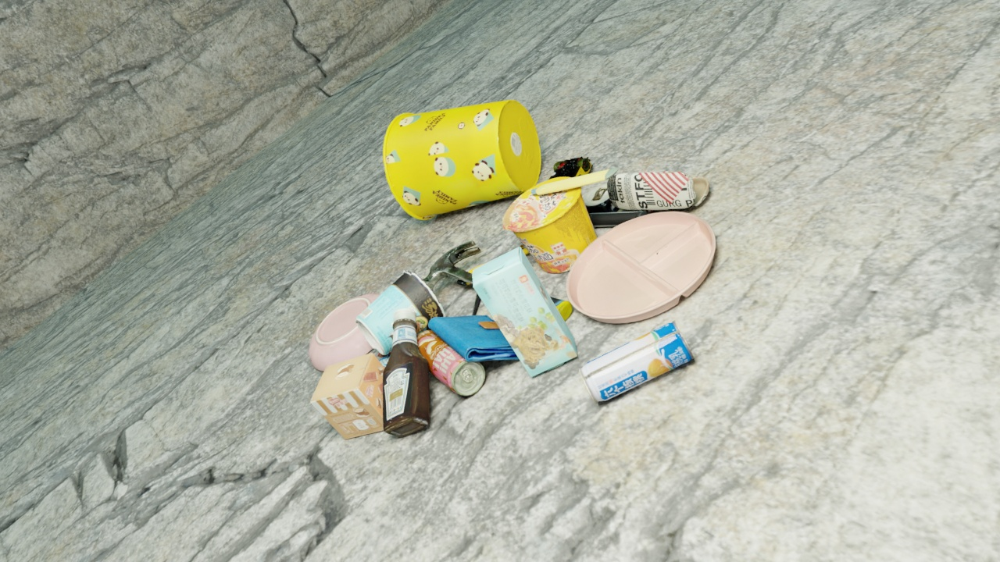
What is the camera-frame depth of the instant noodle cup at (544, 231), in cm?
117.9
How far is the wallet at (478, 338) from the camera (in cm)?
107.9
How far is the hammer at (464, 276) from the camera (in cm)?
118.0
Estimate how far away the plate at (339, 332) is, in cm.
134.9
